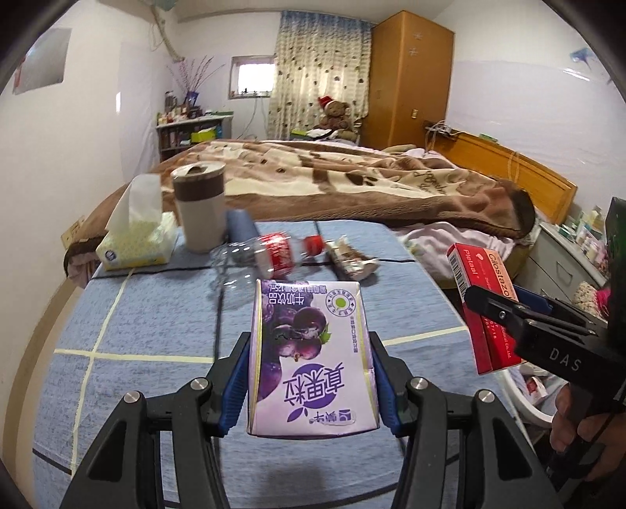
In this image, the depth of the blue table cloth at pixel [157, 321] is roughly 9.7 inches.
Measured from the camera, the closer of the surface at [157, 439] and the surface at [143, 134] is the surface at [157, 439].
As the crow flies, the blue table cloth at pixel [157, 321] to the purple milk carton at pixel [313, 352] is 9.6 inches.
Of the two, the purple milk carton at pixel [313, 352] and the surface at [195, 221], the farther is the surface at [195, 221].
By my estimate, the surface at [255, 94] is 78.6 inches from the camera.
By my estimate, the surface at [385, 264] is 14.8 inches from the camera.
As the crow flies, the surface at [331, 435] to the surface at [195, 221] is 13.5 inches.
